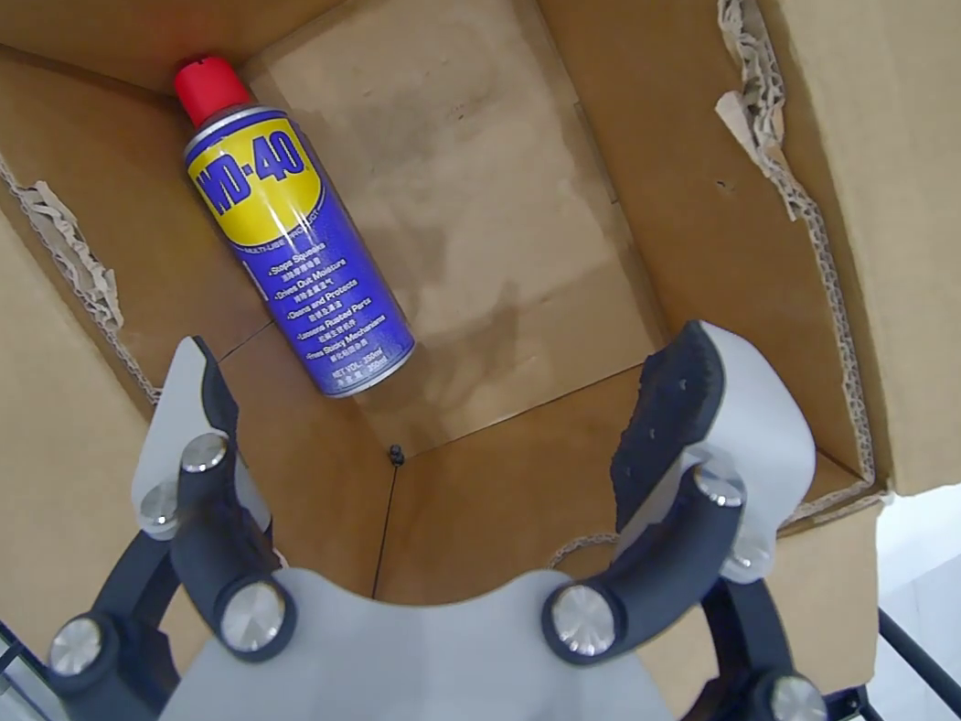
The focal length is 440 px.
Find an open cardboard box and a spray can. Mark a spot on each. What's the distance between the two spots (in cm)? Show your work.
Open cardboard box: at (53, 365), depth ≈ 14.5 cm
Spray can: at (293, 237), depth ≈ 22.4 cm
Difference in the image plane ≈ 8.2 cm
Depth difference = 22.4 - 14.5 = 7.9 cm
Distance = √(difference in the image plane² + depth difference²) = √(8.2² + 7.9²) = 11.4 cm
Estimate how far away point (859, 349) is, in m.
0.144
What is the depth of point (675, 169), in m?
0.196
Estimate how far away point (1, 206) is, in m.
0.132
